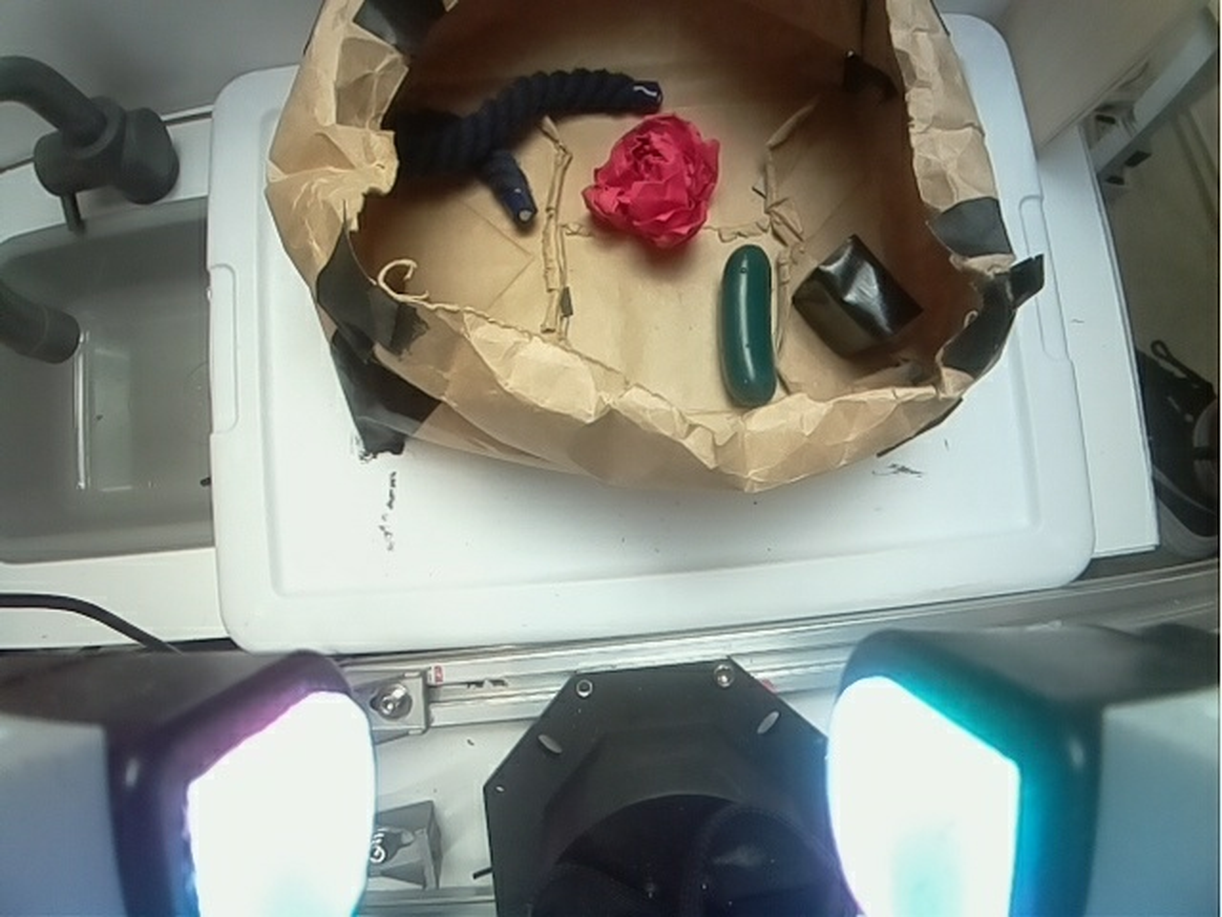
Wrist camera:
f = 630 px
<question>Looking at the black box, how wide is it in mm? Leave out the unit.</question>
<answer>40</answer>
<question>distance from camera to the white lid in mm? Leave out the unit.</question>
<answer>291</answer>
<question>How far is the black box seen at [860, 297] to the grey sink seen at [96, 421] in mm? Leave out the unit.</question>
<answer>386</answer>
